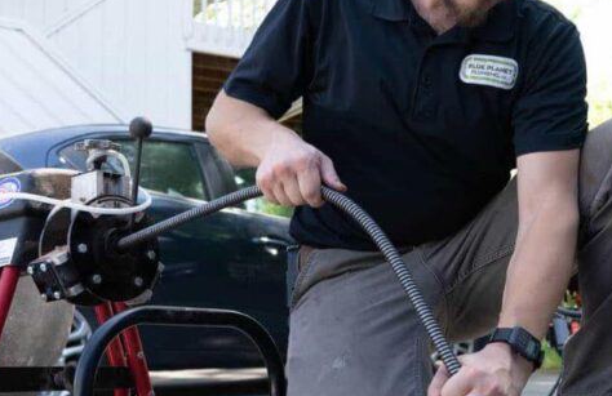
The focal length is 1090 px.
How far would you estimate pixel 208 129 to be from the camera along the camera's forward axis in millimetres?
2364

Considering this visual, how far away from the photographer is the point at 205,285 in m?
5.37

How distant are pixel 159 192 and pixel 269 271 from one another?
721 mm

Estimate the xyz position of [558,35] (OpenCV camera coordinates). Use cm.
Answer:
(55, -35, 233)

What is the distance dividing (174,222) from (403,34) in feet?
2.09

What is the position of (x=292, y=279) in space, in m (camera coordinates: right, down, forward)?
(-0.03, 0.19, 2.62)

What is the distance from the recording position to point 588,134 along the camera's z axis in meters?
2.28

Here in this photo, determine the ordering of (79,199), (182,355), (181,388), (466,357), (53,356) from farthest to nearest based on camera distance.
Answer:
(181,388), (182,355), (53,356), (79,199), (466,357)

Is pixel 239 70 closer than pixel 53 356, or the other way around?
pixel 239 70

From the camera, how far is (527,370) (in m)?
1.82

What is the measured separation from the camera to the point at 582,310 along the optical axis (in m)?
2.26

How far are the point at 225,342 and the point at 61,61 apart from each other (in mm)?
3049

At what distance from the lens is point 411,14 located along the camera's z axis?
2329 mm

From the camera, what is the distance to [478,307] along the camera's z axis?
2.48 m

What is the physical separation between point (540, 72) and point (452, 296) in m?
0.54

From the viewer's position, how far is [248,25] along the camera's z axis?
939 cm

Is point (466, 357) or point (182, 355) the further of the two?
point (182, 355)

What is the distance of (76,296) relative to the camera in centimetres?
221

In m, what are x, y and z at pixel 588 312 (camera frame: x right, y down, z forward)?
(0.59, 0.24, 2.24)

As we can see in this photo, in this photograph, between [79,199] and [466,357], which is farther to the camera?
[79,199]

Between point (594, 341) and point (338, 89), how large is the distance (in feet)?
2.47

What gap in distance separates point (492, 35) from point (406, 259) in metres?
0.53

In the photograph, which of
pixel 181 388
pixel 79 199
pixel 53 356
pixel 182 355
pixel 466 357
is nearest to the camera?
pixel 466 357
